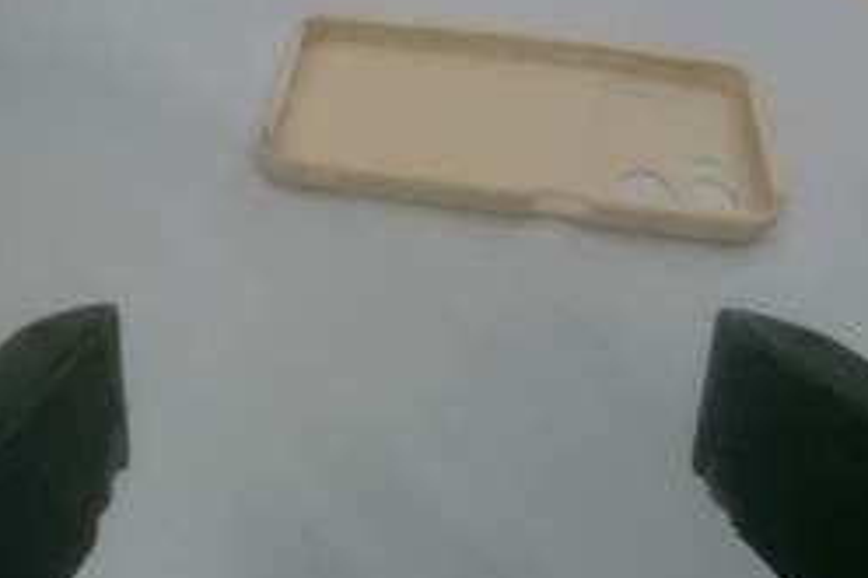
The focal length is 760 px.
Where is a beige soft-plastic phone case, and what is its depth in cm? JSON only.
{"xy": [498, 124], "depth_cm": 26.3}
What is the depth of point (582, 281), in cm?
22.5
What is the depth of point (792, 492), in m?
0.08
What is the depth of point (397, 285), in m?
0.22
